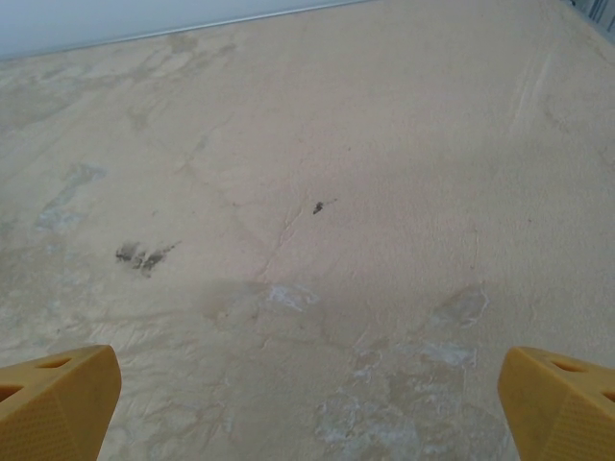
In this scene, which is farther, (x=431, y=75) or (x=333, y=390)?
(x=431, y=75)

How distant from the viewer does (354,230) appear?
19.5 centimetres

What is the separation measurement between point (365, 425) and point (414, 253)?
0.081m

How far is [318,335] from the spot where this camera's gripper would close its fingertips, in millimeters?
71

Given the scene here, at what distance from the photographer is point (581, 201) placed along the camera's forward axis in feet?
0.619

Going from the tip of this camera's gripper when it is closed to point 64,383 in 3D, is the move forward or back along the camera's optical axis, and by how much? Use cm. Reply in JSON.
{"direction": "back", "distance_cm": 1.8}

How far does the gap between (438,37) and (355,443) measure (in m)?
0.298

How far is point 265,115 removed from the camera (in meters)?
0.266

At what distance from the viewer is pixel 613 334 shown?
14.8 cm

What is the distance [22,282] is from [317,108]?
206 millimetres

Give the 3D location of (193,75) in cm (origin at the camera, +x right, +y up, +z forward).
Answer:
(-9.3, 12.7, 31.4)

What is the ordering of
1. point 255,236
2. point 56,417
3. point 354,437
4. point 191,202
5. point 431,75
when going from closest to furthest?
1. point 56,417
2. point 354,437
3. point 255,236
4. point 191,202
5. point 431,75

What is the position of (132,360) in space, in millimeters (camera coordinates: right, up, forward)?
(-77, -59, 167)

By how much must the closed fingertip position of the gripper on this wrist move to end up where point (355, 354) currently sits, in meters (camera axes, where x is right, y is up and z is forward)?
(0.020, -0.019, 0.063)

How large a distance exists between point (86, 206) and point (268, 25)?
0.236 metres

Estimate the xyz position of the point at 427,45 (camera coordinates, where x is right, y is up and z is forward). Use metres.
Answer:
(0.096, 0.144, 0.296)

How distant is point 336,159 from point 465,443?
15.7 cm

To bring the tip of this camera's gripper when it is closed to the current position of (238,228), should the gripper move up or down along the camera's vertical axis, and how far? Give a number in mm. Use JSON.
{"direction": "up", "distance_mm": 34}

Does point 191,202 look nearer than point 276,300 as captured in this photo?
No

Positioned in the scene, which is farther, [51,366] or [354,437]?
[354,437]

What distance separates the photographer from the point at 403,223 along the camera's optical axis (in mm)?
195

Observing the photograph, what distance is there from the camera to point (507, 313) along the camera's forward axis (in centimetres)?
15.9

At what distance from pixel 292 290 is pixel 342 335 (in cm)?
3.2

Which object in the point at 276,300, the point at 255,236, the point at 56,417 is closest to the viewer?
the point at 56,417

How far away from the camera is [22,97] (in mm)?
329

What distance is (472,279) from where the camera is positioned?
0.559ft

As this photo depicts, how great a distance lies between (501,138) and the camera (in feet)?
0.731
